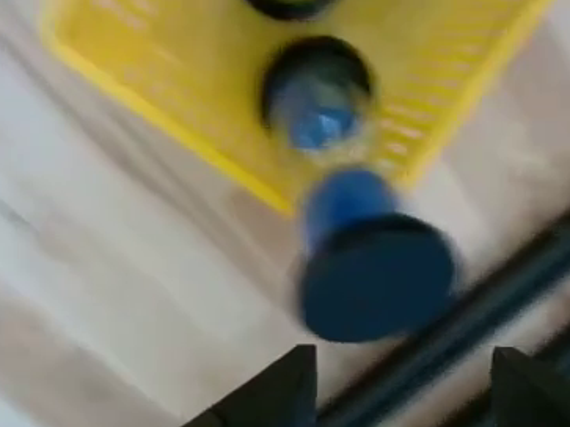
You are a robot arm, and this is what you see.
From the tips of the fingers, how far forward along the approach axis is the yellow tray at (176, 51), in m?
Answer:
0.116 metres
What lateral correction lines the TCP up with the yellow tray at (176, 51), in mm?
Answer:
left by 80 millimetres
